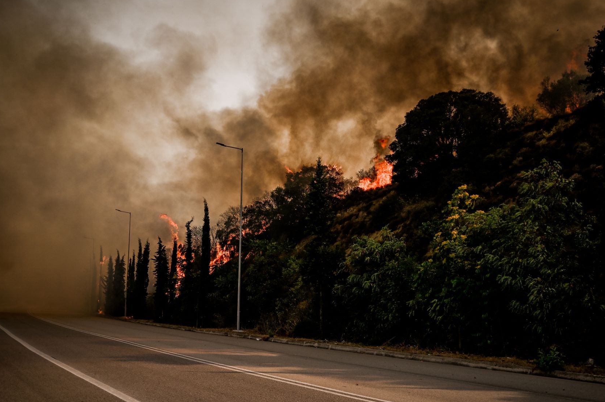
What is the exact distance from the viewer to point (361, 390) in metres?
7.68

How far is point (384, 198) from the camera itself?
46.1 metres

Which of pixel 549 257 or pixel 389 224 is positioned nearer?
pixel 549 257

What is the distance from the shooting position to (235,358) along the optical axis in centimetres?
1227

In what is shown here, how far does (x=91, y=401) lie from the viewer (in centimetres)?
642

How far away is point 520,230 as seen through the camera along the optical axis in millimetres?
13024

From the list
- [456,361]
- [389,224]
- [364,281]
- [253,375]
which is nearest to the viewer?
[253,375]

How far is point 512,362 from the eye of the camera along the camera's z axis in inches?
472

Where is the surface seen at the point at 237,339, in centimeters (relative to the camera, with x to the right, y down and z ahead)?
(-315, 670, 2095)

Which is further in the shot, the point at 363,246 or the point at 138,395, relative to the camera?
the point at 363,246

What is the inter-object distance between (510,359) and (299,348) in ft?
25.2

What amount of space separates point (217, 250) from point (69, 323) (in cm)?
4446

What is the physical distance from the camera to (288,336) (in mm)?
21653

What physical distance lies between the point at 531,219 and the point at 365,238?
7278mm

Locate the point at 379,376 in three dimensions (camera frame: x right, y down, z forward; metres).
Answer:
(1.72, 3.92, 9.62)

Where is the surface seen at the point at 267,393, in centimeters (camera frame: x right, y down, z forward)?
(-57, 316, 709)

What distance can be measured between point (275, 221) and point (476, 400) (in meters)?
50.5

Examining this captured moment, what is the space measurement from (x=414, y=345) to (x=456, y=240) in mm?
4598

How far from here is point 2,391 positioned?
706cm

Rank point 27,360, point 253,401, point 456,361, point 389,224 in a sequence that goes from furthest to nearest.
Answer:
point 389,224
point 456,361
point 27,360
point 253,401

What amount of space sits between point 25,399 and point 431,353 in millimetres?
11669

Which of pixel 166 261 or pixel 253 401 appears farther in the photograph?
pixel 166 261

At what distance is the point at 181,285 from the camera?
5305cm
